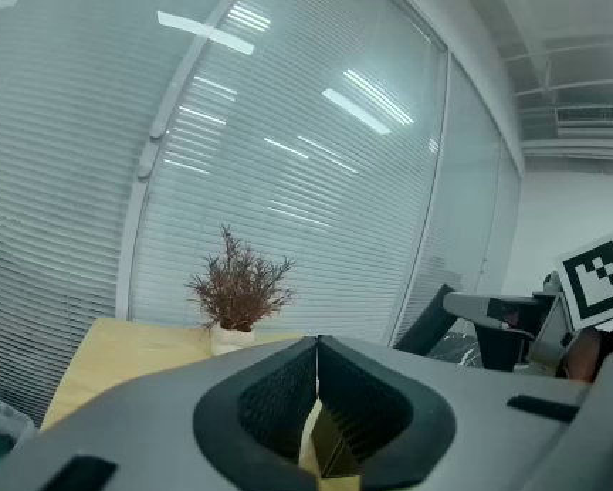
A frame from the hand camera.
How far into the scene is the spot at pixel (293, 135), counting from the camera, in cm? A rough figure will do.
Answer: 61 centimeters
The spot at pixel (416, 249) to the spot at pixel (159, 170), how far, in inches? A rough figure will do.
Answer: 42 inches
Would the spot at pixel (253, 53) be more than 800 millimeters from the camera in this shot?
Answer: No
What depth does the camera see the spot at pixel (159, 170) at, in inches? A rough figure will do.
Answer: 18 inches
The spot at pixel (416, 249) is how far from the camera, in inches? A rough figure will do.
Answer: 39 inches
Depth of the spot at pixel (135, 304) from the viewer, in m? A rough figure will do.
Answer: 0.49 meters
